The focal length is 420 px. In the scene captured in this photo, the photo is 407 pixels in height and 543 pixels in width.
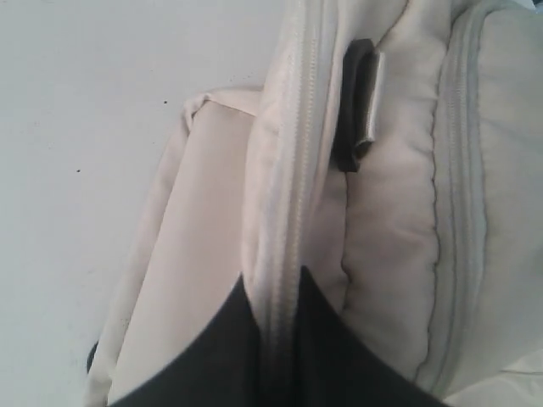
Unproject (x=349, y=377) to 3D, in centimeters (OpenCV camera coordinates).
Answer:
(1.3, 3.1, 6.7)

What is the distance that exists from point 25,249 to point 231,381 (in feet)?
0.702

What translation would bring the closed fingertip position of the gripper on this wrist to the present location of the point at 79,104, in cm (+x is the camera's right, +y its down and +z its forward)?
(-12.3, -8.3, 14.9)

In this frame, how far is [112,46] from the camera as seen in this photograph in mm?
293

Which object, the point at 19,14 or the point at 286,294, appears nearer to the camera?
the point at 286,294

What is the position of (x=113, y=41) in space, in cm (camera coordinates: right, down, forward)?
(-10.9, -10.0, 29.4)

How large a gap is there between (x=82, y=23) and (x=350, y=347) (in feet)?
0.952

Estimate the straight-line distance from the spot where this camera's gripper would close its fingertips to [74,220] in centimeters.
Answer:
17.3

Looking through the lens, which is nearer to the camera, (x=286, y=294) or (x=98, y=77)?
(x=286, y=294)

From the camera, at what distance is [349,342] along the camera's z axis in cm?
7.8

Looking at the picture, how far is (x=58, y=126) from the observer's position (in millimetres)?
260

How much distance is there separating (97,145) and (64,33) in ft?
0.265

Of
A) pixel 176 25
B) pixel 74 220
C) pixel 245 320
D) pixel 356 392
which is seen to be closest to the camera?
pixel 356 392

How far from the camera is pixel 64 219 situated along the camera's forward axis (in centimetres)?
24.5

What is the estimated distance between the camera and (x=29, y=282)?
0.751 ft

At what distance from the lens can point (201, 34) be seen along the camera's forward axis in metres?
0.332

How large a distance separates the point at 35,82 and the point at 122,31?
0.239 feet

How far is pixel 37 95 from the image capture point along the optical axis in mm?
260

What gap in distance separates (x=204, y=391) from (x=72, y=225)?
21.2cm

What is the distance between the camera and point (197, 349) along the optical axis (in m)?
0.075

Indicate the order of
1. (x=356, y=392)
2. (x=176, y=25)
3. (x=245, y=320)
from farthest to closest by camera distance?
(x=176, y=25)
(x=245, y=320)
(x=356, y=392)

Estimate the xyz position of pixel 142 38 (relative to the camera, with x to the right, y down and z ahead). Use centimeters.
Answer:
(-9.3, -10.7, 30.7)

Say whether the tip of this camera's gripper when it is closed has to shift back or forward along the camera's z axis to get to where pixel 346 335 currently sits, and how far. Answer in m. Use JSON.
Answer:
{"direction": "back", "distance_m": 0.039}

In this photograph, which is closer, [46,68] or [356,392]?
[356,392]

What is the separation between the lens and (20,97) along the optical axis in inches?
10.09
